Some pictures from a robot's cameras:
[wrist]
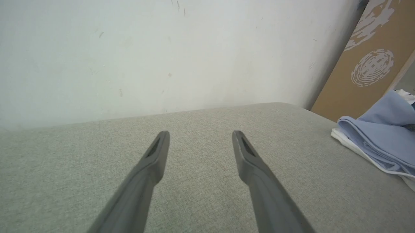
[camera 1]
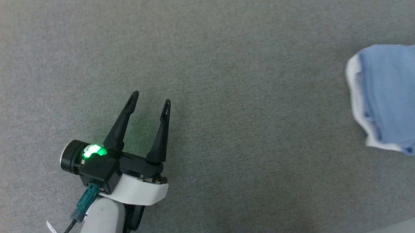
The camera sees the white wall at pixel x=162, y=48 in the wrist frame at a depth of 39.5 centimetres.
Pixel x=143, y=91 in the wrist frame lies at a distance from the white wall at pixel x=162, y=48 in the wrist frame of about 12.3 centimetres.
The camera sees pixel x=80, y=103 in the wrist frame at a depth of 36.6 centimetres.
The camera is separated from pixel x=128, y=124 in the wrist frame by 25.7 centimetres.
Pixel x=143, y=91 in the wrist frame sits 42.8 centimetres from the camera.
